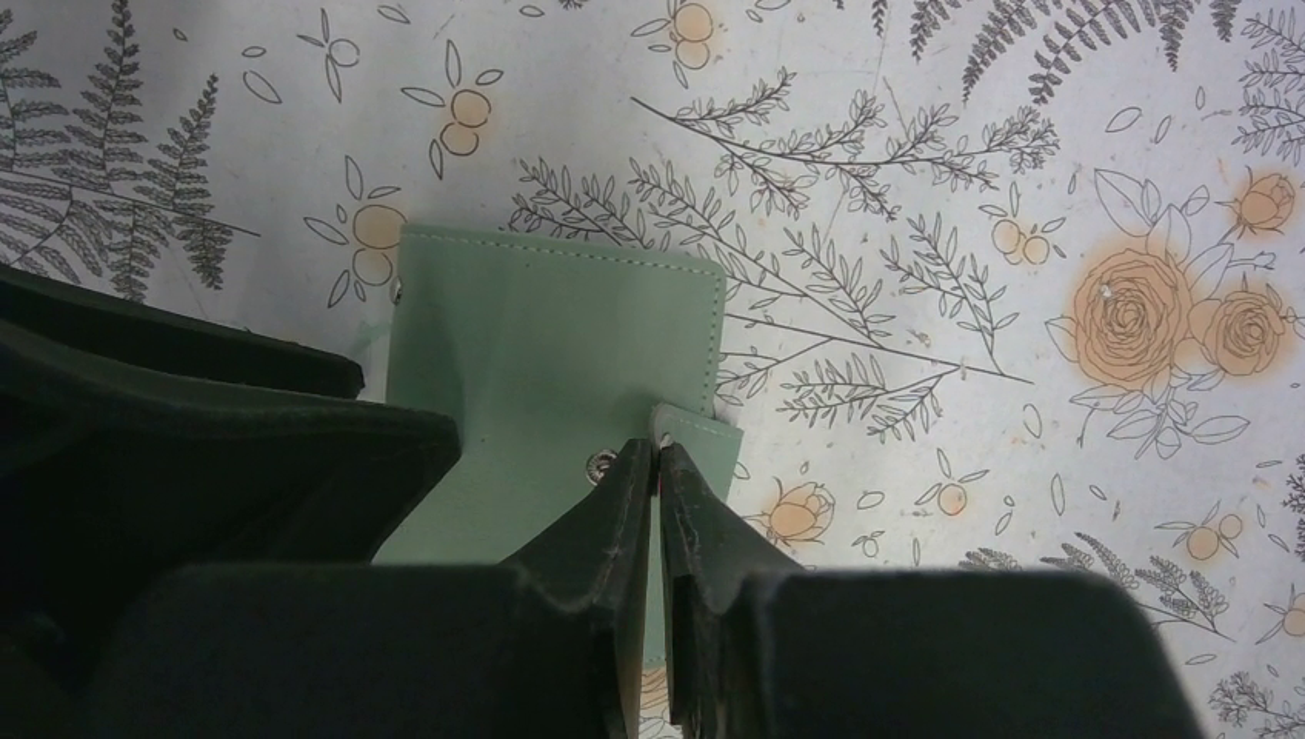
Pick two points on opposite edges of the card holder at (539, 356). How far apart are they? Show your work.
Physical span ≈ 8.0 cm
Edge pixels: (386, 393), (715, 410)
Span in pixels = √((715 − 386)² + (410 − 393)²) = 329 px
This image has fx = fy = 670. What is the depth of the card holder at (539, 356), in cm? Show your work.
Depth = focal length × physical span / span in pixels = 670 × 8.0 / 329 = 16.3 cm
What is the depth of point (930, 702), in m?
0.029
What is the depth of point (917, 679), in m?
0.030
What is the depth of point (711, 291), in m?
0.165
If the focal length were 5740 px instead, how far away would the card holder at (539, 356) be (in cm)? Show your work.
Depth = focal length × physical span / span in pixels = 5740 × 8.0 / 329 = 139.6 cm
